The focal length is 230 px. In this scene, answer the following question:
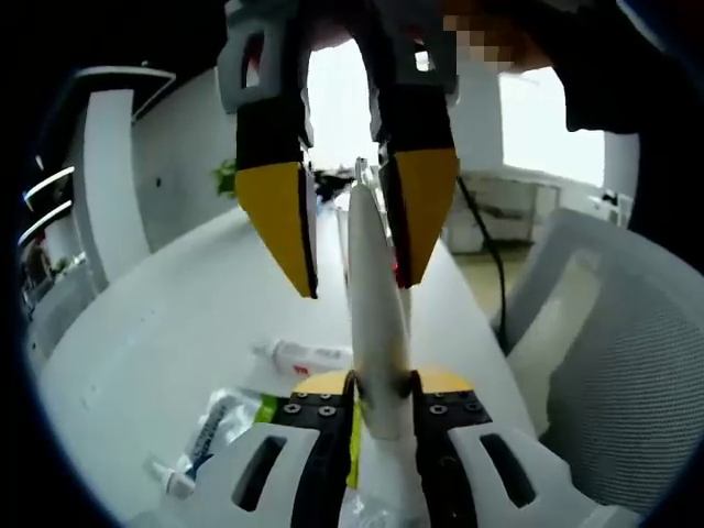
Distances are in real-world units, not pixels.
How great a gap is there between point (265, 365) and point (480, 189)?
6.963ft

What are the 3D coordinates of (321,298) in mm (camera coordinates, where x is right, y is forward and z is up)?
(-76, 335, -40)

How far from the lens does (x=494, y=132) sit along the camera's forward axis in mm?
1785

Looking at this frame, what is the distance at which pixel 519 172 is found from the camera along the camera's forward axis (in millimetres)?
1907

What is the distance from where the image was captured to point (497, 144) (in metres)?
1.839

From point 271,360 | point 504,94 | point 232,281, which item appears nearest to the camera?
point 271,360

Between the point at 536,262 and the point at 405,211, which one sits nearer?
the point at 405,211

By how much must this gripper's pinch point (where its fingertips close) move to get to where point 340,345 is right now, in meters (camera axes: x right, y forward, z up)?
(-0.035, 0.124, -0.032)

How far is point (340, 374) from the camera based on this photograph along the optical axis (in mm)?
99

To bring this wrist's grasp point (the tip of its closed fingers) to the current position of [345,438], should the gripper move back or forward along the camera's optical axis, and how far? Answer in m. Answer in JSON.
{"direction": "back", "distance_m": 0.061}

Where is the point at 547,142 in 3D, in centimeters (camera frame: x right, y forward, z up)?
(191.9, 175.3, 142.7)

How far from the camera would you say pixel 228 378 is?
20.0 centimetres

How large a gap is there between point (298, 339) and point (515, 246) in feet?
7.981

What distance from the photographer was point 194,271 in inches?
18.42

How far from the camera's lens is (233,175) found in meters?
0.692

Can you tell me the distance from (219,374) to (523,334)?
1.155 feet

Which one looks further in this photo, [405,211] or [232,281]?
[232,281]

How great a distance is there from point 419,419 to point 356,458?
11.4 centimetres

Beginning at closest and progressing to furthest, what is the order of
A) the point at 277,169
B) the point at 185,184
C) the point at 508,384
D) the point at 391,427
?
1. the point at 277,169
2. the point at 391,427
3. the point at 508,384
4. the point at 185,184

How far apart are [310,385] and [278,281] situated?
0.338m

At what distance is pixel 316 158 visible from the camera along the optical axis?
77.80 inches

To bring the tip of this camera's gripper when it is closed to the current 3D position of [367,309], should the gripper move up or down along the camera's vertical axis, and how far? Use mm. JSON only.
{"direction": "up", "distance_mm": 37}

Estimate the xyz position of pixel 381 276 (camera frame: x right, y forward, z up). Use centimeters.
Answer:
(0.3, 8.1, -0.2)

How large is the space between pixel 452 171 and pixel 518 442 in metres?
0.086

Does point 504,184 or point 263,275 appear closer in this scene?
point 263,275

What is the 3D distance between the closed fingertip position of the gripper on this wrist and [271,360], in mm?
136

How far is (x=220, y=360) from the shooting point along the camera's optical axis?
0.732 ft
